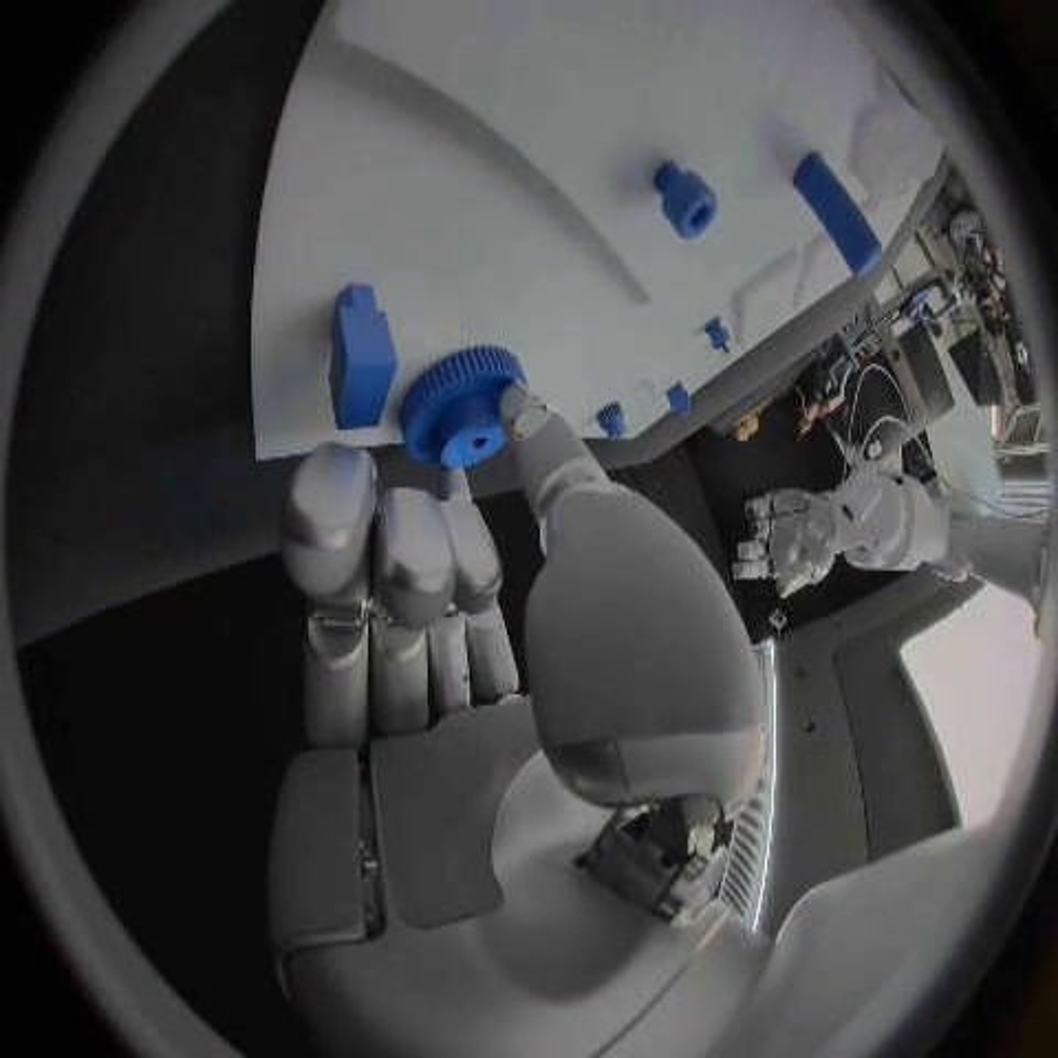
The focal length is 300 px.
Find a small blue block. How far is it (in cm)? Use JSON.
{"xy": [362, 351], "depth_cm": 5.7}
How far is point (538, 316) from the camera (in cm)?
10.6
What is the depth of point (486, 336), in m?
0.11
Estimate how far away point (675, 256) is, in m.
0.09
